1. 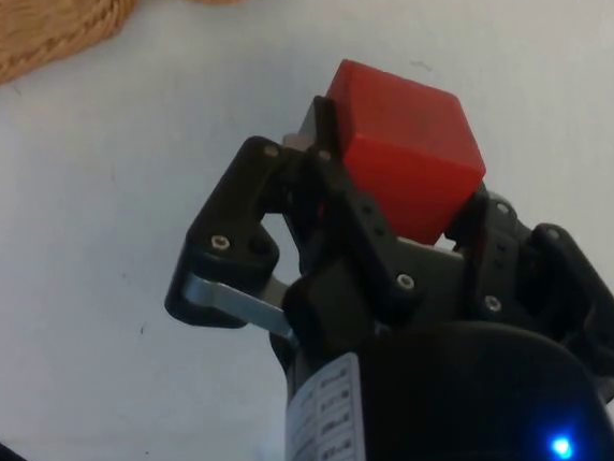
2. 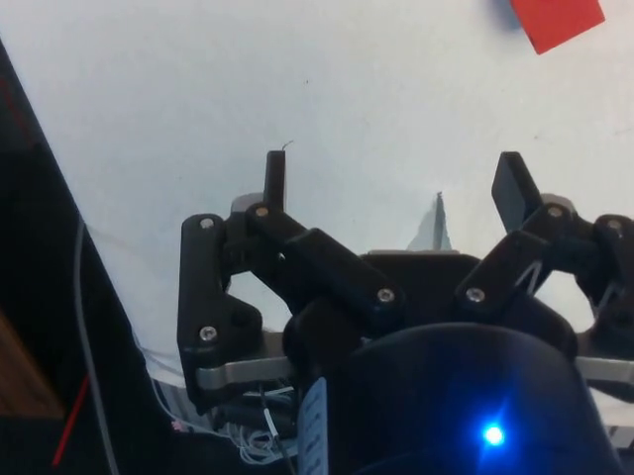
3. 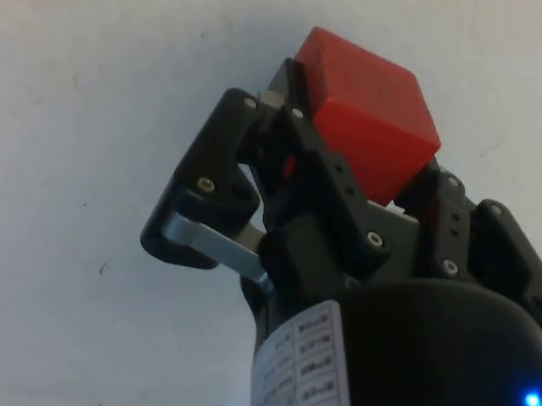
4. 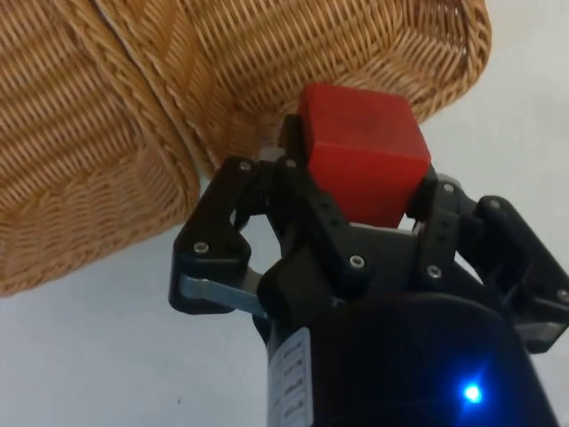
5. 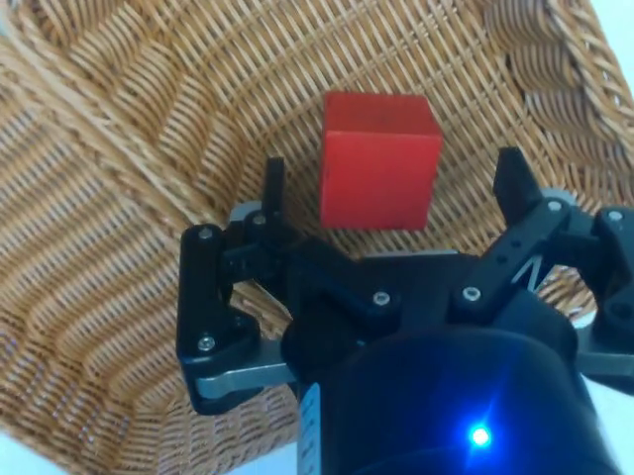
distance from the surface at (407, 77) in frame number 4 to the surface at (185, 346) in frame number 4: 34.2 centimetres
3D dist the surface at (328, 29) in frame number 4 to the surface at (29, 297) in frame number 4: 33.6 centimetres
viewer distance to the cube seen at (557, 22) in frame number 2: 41.4 centimetres
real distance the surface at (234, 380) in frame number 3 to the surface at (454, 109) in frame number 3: 34.6 centimetres
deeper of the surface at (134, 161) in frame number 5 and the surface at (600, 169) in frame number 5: the surface at (600, 169) in frame number 5
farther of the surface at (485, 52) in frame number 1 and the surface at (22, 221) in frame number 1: the surface at (22, 221) in frame number 1
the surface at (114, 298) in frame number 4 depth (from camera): 49.0 centimetres
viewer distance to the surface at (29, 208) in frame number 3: 43.4 centimetres
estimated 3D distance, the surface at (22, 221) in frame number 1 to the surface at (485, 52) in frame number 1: 35.2 centimetres
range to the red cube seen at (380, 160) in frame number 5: 26.6 centimetres
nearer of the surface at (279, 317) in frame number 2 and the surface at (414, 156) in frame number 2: the surface at (414, 156) in frame number 2
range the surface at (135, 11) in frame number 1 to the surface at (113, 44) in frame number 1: 2.7 centimetres
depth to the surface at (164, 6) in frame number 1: 39.1 centimetres
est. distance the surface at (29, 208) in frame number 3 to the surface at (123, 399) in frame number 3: 26.7 centimetres
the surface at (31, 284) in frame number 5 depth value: 37.6 centimetres
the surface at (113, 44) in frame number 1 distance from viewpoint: 40.5 centimetres
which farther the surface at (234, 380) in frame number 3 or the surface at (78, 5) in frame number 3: the surface at (234, 380) in frame number 3
